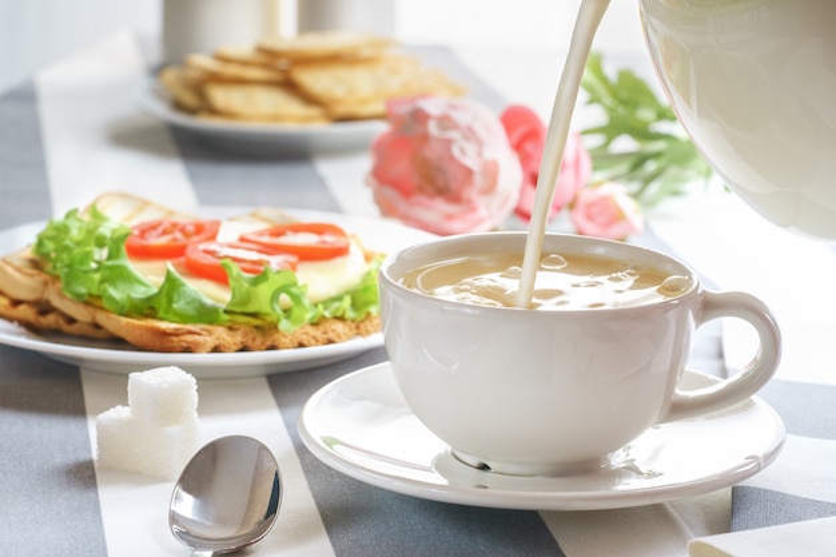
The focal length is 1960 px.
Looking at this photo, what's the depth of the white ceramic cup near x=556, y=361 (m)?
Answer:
It's about 0.573 meters away.
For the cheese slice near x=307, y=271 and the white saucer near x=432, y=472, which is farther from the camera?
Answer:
It's the cheese slice.
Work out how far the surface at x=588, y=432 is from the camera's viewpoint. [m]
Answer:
The camera is 0.584 meters from the surface at x=588, y=432.
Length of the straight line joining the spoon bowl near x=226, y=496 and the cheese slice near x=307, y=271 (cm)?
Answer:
About 17.4 centimeters apart.
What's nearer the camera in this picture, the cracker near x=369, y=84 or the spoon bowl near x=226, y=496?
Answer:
The spoon bowl, by the look of it.
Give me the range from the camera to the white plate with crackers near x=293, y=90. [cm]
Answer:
Somewhere near 116.9 centimeters.
